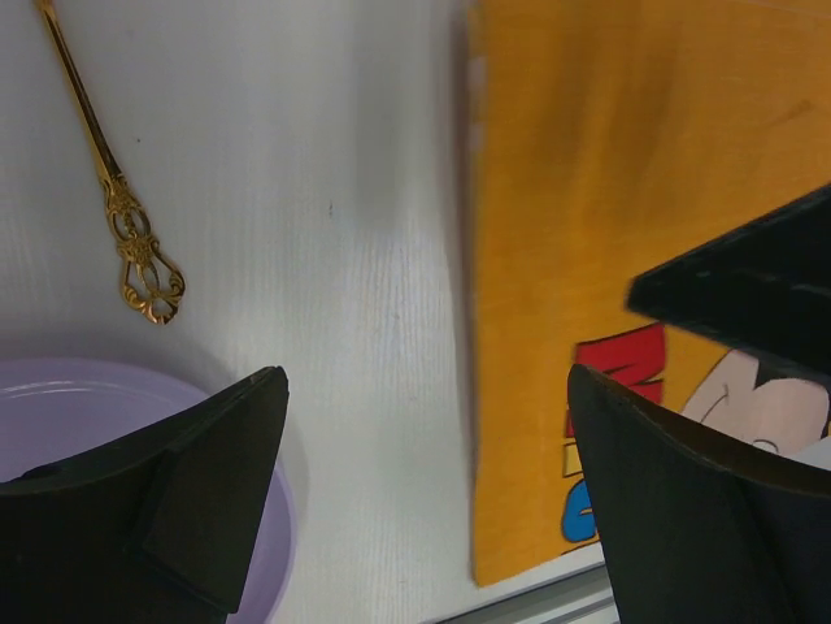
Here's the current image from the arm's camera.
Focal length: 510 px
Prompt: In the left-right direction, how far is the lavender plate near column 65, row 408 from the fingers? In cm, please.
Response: Left by 15.6 centimetres.

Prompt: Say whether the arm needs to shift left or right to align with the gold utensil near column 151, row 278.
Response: Left.

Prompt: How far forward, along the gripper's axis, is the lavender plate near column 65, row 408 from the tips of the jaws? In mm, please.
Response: About 26 millimetres.

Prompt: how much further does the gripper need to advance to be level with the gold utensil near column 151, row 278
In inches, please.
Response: About 2.8 inches.

